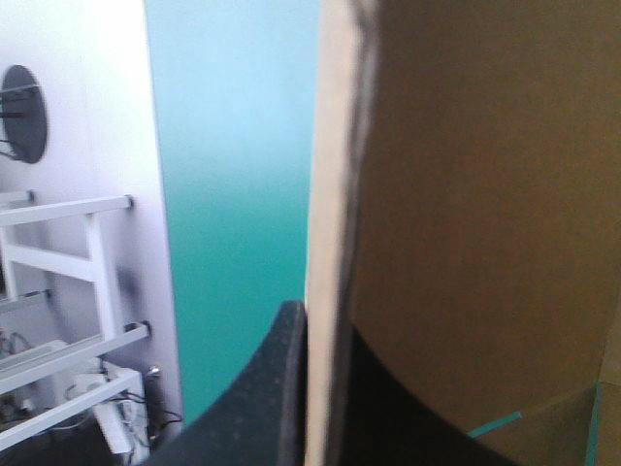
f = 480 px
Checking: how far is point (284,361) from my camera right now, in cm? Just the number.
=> 8.7
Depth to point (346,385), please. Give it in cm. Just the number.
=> 7.9
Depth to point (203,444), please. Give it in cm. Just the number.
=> 6.3
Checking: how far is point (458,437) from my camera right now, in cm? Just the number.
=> 6.3
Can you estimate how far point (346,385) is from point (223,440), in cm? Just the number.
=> 2.3
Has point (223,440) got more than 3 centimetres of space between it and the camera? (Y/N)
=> Y
